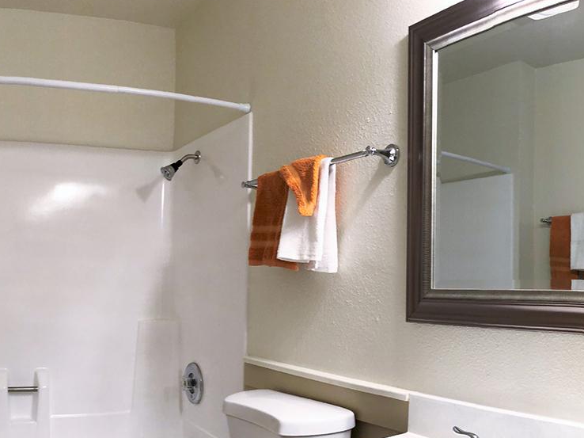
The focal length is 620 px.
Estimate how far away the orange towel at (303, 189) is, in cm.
173.1
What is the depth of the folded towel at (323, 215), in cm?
173.8
